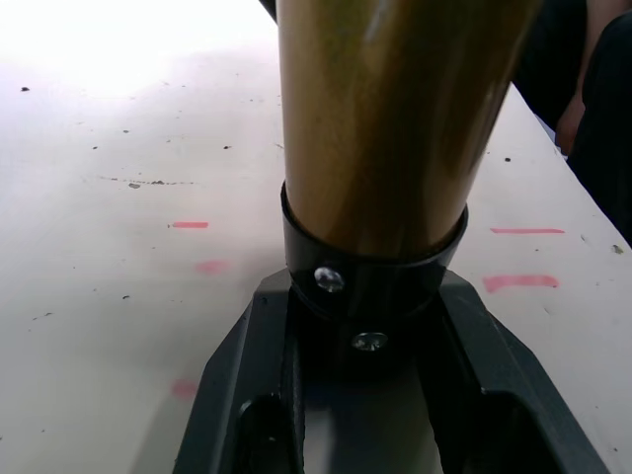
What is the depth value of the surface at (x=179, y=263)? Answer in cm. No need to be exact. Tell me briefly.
About 11 cm.

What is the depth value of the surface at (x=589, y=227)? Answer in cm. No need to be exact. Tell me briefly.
About 12 cm.

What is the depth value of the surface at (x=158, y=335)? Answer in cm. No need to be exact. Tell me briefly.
About 9 cm.

